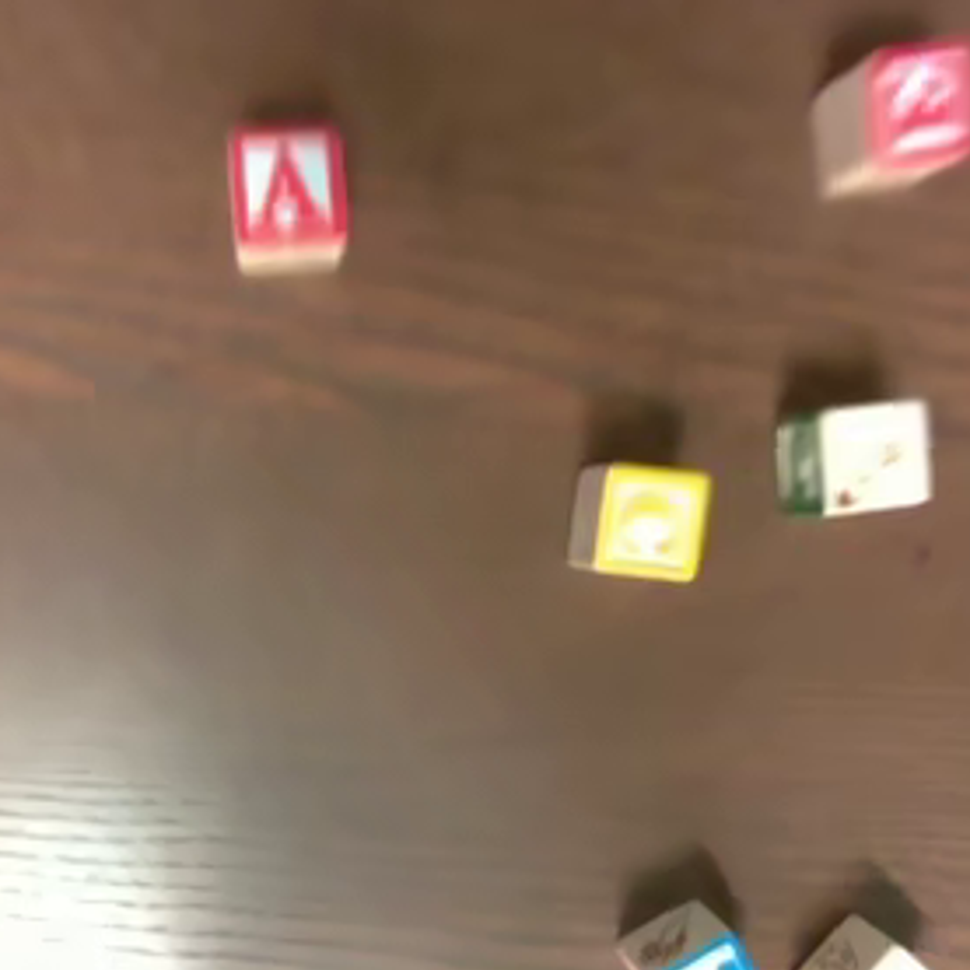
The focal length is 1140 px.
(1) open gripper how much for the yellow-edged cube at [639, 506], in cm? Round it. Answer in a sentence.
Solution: To grasp the yellow-edged cube at [639, 506], the gripper must open about 4 cm.
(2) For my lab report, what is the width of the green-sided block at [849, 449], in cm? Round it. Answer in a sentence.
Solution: The span of the green-sided block at [849, 449] from edge to edge is 3 cm.
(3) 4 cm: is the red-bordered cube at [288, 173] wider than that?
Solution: no
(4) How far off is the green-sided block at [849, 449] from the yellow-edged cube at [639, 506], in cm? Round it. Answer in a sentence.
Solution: The estimated distance from the green-sided block at [849, 449] to the yellow-edged cube at [639, 506] is 6 cm.
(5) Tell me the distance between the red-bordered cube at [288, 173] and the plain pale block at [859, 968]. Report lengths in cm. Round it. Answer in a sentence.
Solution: Going straight from the red-bordered cube at [288, 173] to the plain pale block at [859, 968] covers 29 cm.
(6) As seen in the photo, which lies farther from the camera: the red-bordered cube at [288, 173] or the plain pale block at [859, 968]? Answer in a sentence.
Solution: Checking the red-bordered cube at [288, 173] against the plain pale block at [859, 968], the farther from the camera turns out to be the plain pale block.
